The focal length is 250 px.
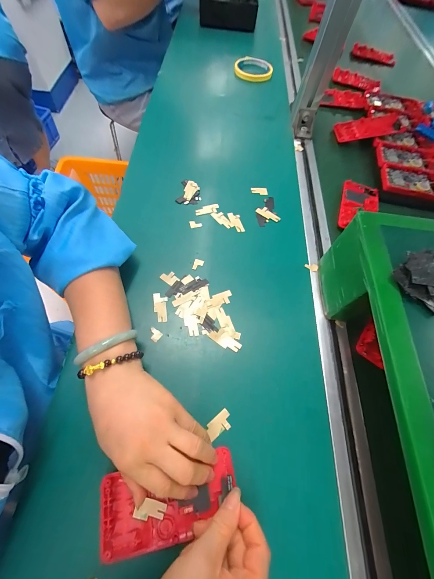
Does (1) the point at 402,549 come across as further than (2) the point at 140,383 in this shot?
Yes

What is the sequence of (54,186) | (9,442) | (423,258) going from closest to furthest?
(9,442)
(423,258)
(54,186)

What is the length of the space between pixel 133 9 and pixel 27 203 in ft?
2.740

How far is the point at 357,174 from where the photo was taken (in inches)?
18.82

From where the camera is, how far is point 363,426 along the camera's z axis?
279mm

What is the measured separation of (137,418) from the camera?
0.701ft

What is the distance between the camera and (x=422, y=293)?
22.3cm

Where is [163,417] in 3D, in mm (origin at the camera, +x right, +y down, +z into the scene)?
(-47, 112, 219)

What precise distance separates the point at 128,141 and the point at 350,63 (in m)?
1.119

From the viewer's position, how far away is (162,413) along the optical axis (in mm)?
219

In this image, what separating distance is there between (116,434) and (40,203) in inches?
9.60

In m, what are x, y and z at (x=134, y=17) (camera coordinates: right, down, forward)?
(-0.237, -0.780, 0.712)

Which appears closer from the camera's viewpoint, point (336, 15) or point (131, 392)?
point (131, 392)

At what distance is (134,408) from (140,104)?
40.27 inches

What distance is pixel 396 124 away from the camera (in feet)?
1.546

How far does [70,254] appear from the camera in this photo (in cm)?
26.8

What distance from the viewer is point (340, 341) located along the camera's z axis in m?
0.321

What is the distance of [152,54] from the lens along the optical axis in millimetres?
772

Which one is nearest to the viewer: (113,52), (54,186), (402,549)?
(54,186)

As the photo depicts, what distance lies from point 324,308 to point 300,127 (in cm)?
38.8

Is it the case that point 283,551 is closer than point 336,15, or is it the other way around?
point 283,551

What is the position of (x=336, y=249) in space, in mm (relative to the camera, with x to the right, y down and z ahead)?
(151, -51, 314)

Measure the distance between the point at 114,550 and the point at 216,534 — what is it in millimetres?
94
